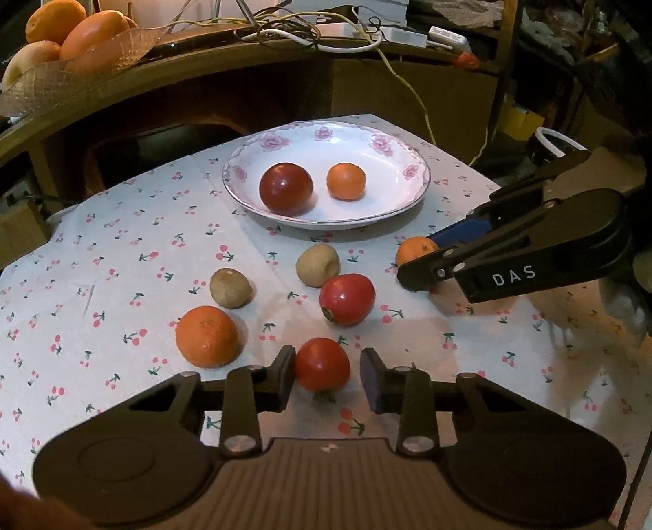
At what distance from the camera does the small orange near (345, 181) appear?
24.2 cm
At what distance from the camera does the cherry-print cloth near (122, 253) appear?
21.9 cm
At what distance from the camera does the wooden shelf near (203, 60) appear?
24.8 cm
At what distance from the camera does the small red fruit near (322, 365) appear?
13.6 cm
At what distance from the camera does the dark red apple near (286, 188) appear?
21.8 cm
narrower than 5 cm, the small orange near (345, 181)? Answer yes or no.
yes
